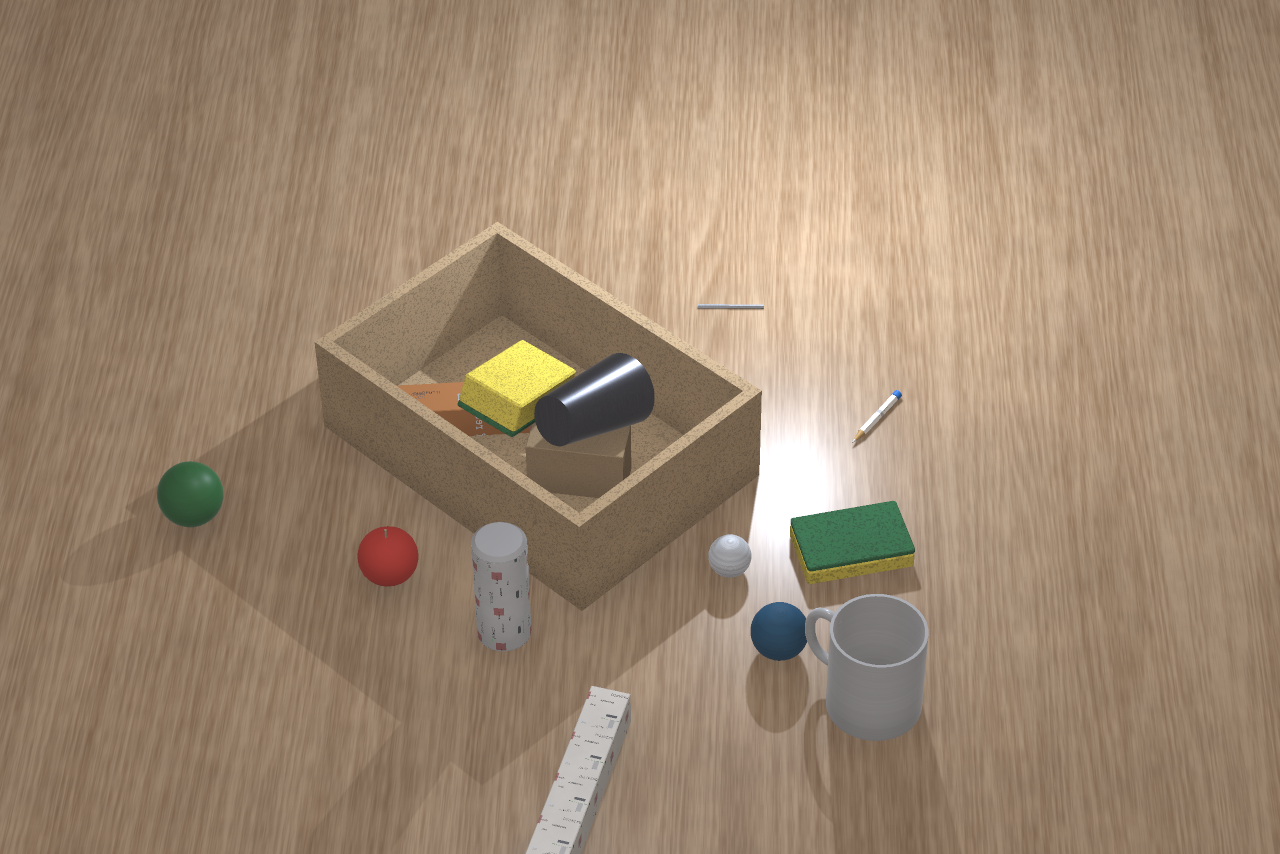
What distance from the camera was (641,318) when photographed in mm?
3045

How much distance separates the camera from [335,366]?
301.9 centimetres

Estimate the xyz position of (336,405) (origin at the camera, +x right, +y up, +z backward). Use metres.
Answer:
(-0.314, 0.022, -3.062)

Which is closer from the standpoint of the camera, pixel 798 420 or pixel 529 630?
pixel 529 630

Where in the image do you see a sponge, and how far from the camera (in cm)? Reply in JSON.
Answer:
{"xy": [852, 542], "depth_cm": 294.6}

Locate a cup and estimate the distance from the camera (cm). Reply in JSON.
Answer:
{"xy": [596, 401], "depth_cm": 294.9}

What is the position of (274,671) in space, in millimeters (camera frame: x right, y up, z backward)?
(-353, -236, -2864)

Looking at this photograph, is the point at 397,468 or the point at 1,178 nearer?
the point at 397,468

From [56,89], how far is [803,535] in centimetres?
114.6

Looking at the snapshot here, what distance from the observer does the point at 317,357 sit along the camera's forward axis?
303.7 cm

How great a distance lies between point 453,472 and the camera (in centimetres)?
295.7

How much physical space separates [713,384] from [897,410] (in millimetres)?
231

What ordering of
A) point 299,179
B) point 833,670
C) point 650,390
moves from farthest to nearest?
1. point 299,179
2. point 650,390
3. point 833,670

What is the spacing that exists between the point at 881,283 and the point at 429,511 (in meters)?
0.591

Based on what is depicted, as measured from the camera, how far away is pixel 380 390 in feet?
9.765

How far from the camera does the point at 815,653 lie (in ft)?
9.302

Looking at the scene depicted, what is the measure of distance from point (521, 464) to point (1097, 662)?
2.056 feet

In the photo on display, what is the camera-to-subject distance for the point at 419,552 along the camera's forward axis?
9.764 ft

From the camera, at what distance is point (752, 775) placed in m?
2.768
